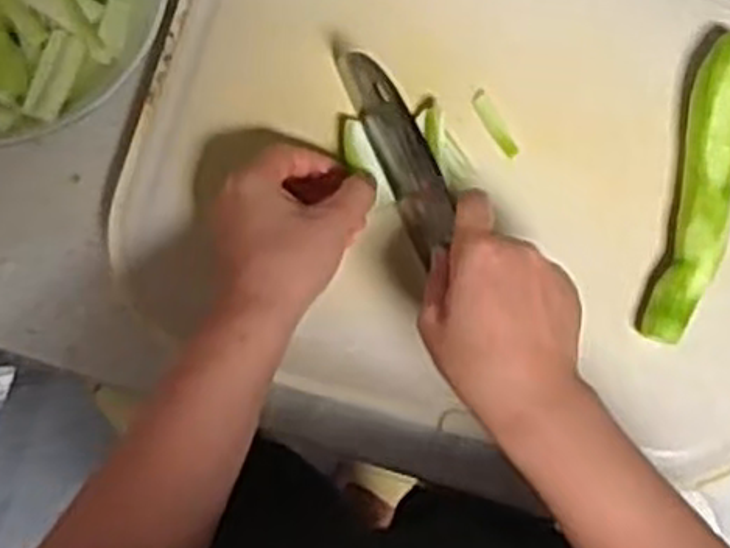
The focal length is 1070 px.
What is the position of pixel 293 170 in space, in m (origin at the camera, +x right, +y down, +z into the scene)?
(-0.038, -0.056, 0.577)

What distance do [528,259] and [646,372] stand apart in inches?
5.91

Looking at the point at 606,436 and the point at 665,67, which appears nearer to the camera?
the point at 606,436

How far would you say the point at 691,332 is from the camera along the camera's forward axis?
1.996 feet

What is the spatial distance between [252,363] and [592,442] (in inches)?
6.20

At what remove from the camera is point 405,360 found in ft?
2.001

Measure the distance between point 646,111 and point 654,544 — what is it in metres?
0.271

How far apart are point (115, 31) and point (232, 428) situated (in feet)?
0.811

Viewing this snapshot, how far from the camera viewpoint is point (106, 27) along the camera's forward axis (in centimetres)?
60.0

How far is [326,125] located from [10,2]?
0.182 metres

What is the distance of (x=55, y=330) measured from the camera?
2.070 ft

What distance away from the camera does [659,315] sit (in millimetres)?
598

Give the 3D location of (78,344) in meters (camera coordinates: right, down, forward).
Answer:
(-0.161, 0.039, 0.626)

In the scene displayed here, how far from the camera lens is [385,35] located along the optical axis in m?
0.616

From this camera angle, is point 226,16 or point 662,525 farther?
point 226,16

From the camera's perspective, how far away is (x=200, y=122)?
613 millimetres

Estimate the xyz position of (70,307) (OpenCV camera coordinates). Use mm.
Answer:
(-167, 18, 633)

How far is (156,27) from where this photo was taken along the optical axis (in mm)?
617

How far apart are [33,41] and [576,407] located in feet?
1.153

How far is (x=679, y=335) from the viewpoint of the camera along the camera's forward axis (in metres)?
0.594

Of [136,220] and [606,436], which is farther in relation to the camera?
[136,220]
